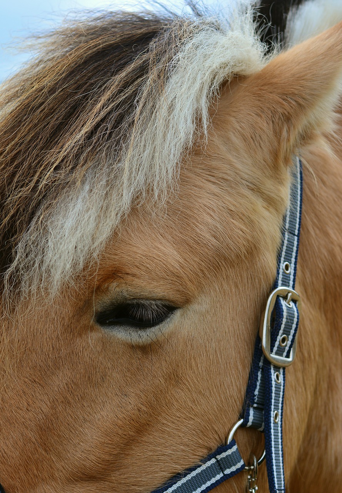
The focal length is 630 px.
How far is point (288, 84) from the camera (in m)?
0.417
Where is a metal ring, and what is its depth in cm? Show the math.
Position in the image: (231, 438)
Endpoints: (232, 428), (262, 463)
Span in the image = √((262 − 232)² + (463 − 428)²) = 46 px
Physical span ≈ 3.1 cm
Distance = focal length × physical span / span in the image = 630 × 3.1 / 46 = 42.5 cm
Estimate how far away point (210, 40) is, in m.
0.445
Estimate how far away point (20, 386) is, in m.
0.395
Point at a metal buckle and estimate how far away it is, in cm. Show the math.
Position in the image: (266, 326)
Endpoints: (273, 364), (280, 286)
Span in the image = √((280 − 273)² + (364 − 286)²) = 78 px
Physical span ≈ 5.3 cm
Distance = focal length × physical span / span in the image = 630 × 5.3 / 78 = 42.8 cm
